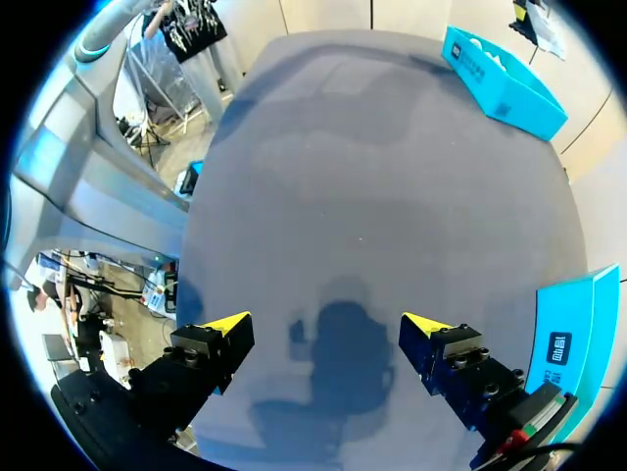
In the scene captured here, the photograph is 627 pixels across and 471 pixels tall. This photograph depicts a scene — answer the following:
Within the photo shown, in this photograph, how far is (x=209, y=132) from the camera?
56.02 inches

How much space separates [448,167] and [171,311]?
1101 millimetres

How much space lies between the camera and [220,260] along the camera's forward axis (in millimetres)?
291

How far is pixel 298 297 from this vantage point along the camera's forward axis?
0.873 ft

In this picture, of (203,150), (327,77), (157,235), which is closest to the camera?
(327,77)

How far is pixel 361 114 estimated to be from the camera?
0.338 metres

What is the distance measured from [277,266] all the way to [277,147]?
0.210m

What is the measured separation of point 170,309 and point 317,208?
89.6 centimetres

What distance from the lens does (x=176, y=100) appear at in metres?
1.412

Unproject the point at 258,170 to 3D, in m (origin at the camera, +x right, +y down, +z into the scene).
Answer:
(-0.119, -0.122, 0.326)

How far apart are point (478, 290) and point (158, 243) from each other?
2.769 ft

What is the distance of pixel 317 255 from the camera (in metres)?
0.278

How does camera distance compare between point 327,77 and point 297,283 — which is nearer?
point 297,283

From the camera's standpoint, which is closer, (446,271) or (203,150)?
(446,271)

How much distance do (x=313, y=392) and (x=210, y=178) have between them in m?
0.402

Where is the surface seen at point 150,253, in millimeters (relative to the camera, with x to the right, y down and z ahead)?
(-611, 43, 518)

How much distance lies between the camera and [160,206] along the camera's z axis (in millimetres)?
482

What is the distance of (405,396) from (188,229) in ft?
1.459

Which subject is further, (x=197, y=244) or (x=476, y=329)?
(x=197, y=244)

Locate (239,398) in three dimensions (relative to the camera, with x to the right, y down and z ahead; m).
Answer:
(-0.137, 0.246, 0.231)

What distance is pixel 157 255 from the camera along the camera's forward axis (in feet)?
1.825

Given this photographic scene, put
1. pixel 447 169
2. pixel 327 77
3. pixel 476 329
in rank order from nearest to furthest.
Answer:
1. pixel 476 329
2. pixel 447 169
3. pixel 327 77

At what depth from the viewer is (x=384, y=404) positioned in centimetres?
21.3
